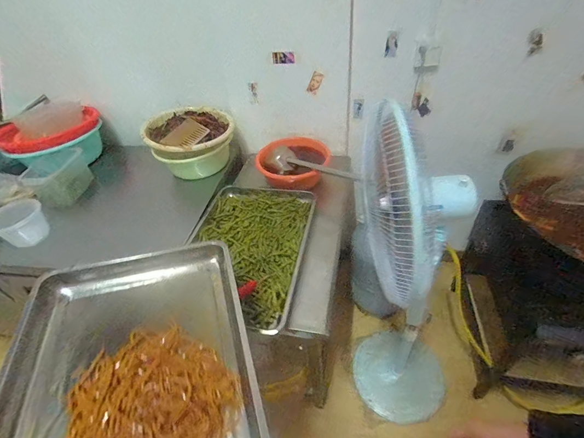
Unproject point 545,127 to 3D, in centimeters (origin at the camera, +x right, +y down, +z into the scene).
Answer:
(85.7, -30.8, 103.4)

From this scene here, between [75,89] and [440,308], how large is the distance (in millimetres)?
2069

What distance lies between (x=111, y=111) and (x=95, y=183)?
0.412 metres

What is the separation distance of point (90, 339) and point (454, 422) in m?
1.309

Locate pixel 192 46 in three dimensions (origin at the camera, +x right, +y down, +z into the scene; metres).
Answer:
(-0.376, -0.656, 1.164)

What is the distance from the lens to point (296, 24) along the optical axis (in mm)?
1060

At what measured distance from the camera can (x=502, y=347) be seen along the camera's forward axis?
108.5cm

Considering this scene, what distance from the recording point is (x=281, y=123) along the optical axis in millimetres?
1340

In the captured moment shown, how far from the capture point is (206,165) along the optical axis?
4.130 feet

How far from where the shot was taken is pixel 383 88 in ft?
4.272

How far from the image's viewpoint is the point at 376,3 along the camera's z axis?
1042mm

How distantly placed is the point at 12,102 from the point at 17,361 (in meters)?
1.454

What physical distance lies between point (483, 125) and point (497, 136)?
69 mm

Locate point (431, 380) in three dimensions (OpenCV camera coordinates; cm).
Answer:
(58.2, 67.4, 127.4)

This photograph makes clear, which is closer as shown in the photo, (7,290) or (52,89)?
(7,290)

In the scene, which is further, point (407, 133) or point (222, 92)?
point (222, 92)

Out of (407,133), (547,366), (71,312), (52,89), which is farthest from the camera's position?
(52,89)

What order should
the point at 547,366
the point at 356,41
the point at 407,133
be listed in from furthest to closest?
the point at 356,41 → the point at 547,366 → the point at 407,133

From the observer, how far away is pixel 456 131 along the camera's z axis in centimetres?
125.0

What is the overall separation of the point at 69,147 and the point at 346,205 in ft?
3.612

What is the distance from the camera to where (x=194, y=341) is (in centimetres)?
57.8

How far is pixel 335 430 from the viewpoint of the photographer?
1228 mm

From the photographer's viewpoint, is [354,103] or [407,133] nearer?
[407,133]
